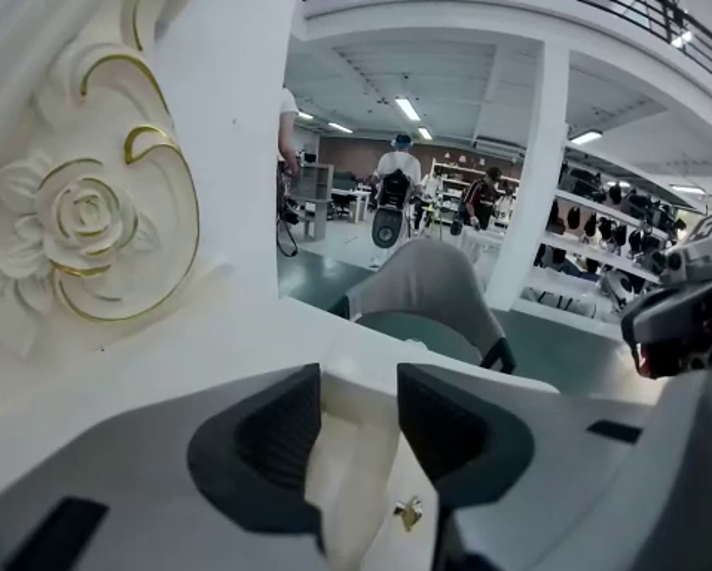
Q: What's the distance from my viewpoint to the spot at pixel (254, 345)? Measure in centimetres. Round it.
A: 16 cm
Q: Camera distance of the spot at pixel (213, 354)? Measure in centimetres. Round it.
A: 15 cm
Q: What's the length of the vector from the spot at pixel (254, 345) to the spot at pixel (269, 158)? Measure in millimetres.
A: 238 mm
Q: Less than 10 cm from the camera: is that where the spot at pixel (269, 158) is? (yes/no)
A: no
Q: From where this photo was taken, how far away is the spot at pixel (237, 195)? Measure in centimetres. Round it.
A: 23 cm
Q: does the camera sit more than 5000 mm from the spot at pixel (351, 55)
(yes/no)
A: no
